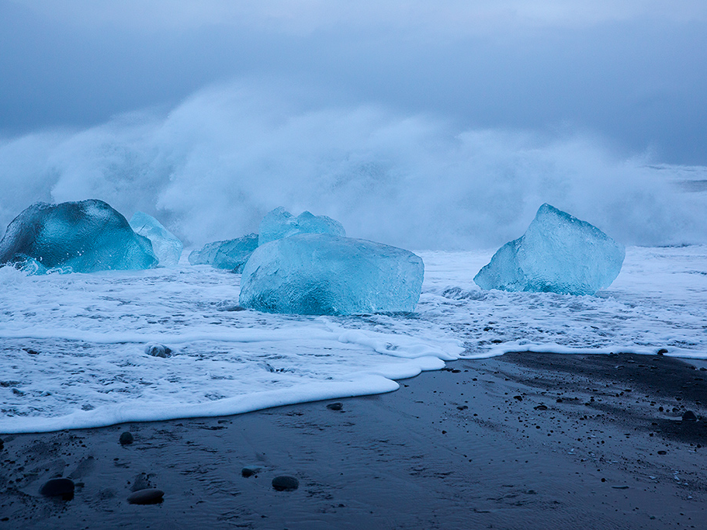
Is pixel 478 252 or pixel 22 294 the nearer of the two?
pixel 22 294

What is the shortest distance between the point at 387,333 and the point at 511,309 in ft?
5.43

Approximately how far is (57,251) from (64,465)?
6.50 metres

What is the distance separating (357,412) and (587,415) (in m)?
0.91

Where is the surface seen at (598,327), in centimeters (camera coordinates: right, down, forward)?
(187, 48, 400)

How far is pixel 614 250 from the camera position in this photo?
19.3ft

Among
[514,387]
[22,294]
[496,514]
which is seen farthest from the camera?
[22,294]

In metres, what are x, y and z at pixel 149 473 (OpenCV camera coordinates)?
(-0.59, 0.60, 1.53)

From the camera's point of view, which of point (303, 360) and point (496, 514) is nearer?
point (496, 514)

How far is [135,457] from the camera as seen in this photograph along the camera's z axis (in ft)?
5.41

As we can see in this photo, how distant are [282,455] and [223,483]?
241 mm

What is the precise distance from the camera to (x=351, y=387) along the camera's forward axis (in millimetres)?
2405

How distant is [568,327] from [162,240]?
7.50m

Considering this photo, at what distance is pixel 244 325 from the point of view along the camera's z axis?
398 centimetres

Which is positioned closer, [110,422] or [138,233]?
[110,422]

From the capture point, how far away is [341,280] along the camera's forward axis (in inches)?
181

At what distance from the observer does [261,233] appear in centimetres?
851

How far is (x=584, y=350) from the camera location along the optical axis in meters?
3.27

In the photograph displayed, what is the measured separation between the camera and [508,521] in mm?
1292

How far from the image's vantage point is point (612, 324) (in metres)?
4.13

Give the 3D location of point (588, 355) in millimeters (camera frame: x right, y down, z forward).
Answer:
(1424, 545, 3177)

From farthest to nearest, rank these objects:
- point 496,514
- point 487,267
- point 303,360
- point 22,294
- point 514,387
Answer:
point 487,267 → point 22,294 → point 303,360 → point 514,387 → point 496,514

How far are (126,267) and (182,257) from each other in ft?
13.5
